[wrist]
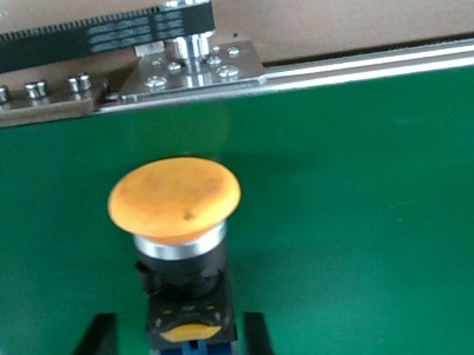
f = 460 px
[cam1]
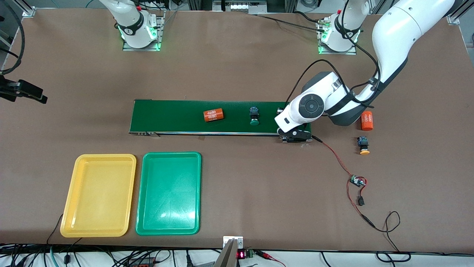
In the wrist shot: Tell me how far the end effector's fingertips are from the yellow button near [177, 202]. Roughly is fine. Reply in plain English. 6 centimeters away.
